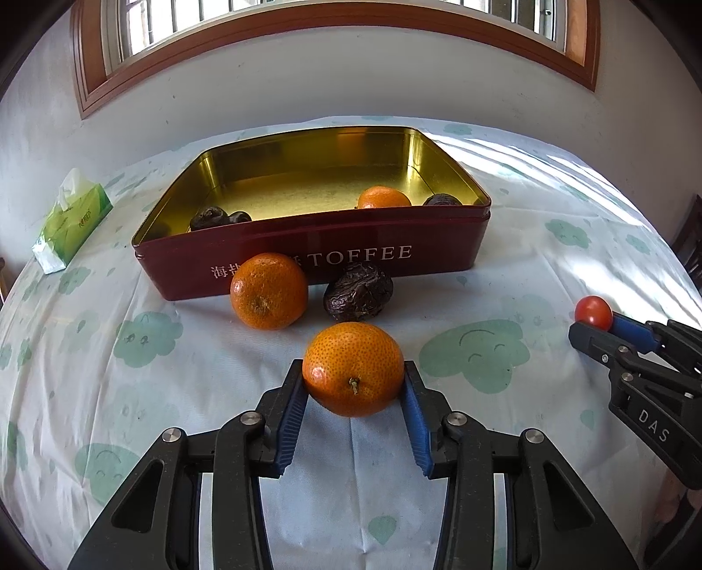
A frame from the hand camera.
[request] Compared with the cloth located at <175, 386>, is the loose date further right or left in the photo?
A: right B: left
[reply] A
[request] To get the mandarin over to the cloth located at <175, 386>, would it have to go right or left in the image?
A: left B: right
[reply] A
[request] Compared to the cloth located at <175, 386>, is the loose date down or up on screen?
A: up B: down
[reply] A
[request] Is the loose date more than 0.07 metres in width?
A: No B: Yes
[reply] A
